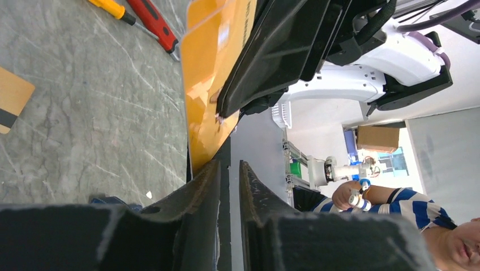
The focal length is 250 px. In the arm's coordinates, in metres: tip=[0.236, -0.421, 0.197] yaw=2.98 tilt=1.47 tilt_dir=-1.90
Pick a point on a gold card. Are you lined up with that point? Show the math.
Gold card: at (17, 90)
Spot straight below the gripper: (68, 199)
Offset right in the picture ≈ -0.074 m
Offset up in the picture ≈ 0.075 m
Picture right, in the arm's axes = (cos(yaw), sin(yaw)) = (cos(2.98), sin(2.98)) = (-0.987, 0.161)
Picture up, in the arm's axes = (-sin(yaw), cos(yaw)) = (-0.161, -0.987)
Move = offset right * picture right + offset up * picture up = -0.074 * (-0.987, 0.161) + 0.075 * (-0.161, -0.987) = (0.061, -0.086) m
Goal = tip + move = (0.236, -0.421) + (0.061, -0.086) = (0.297, -0.507) m
Length of the move = sqrt(0.061^2 + (-0.086)^2) = 0.105 m
Lined up (within 0.02 m)? 0.105 >= 0.02, so no
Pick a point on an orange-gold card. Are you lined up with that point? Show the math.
Orange-gold card: at (212, 43)
Spot straight below the gripper: (68, 199)
Offset right in the picture ≈ -0.071 m (measured in the arm's xy plane; from this camera angle, the point appears right of the landing spot)
Offset up in the picture ≈ 0.014 m
Picture right, in the arm's axes = (cos(yaw), sin(yaw)) = (cos(2.98), sin(2.98)) = (-0.987, 0.161)
Picture up, in the arm's axes = (-sin(yaw), cos(yaw)) = (-0.161, -0.987)
Move = offset right * picture right + offset up * picture up = -0.071 * (-0.987, 0.161) + 0.014 * (-0.161, -0.987) = (0.068, -0.025) m
Goal = tip + move = (0.236, -0.421) + (0.068, -0.025) = (0.304, -0.446) m
Length of the move = sqrt(0.068^2 + (-0.025)^2) = 0.072 m
Lined up (within 0.02 m)? 0.072 >= 0.02, so no
